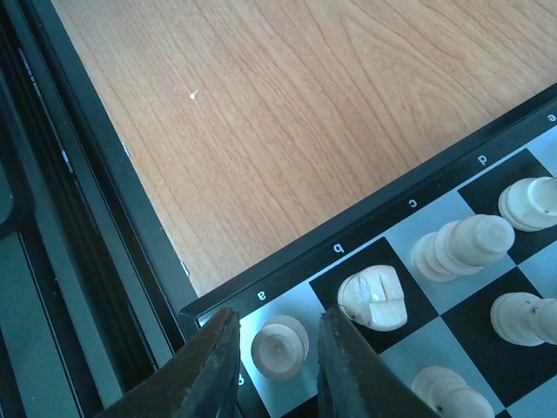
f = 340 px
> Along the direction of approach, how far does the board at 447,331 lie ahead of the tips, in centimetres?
1.2cm
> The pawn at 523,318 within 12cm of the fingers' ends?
yes
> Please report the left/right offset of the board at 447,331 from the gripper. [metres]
0.054m to the right
